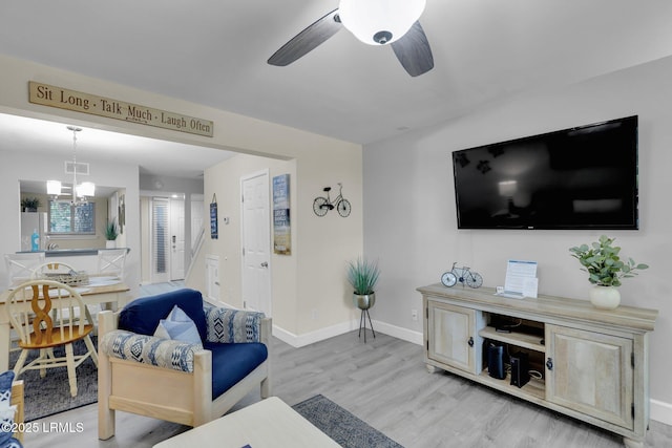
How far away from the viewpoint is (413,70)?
5.42 feet

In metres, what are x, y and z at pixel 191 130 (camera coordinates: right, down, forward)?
(-1.22, -0.79, 2.69)

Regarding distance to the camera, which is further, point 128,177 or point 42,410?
point 128,177

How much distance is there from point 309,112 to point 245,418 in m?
2.48

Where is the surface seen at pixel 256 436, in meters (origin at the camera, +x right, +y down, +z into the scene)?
(-0.35, 0.93, 1.39)

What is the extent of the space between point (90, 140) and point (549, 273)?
17.2ft

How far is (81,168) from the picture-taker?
15.9ft

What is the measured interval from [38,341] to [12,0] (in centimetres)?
237

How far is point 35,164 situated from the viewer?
471 centimetres

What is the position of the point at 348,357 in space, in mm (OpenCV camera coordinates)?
(122, 1352, 3219)

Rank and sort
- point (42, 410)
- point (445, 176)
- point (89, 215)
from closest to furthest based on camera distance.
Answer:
point (42, 410)
point (445, 176)
point (89, 215)

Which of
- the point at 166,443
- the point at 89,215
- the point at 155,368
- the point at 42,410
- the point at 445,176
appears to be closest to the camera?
the point at 166,443

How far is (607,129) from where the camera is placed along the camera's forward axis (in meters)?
2.16

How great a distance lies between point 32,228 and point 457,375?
23.9ft

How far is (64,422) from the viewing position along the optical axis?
7.20 feet

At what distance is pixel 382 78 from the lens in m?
2.32

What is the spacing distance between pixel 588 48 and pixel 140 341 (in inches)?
127

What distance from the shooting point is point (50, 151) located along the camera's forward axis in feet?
15.1

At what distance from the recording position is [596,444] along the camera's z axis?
192 centimetres

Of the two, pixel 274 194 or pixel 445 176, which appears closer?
pixel 445 176

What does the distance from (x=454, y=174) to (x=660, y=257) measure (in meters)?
1.56

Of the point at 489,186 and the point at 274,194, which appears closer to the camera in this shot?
the point at 489,186

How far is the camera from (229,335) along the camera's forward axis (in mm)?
2408
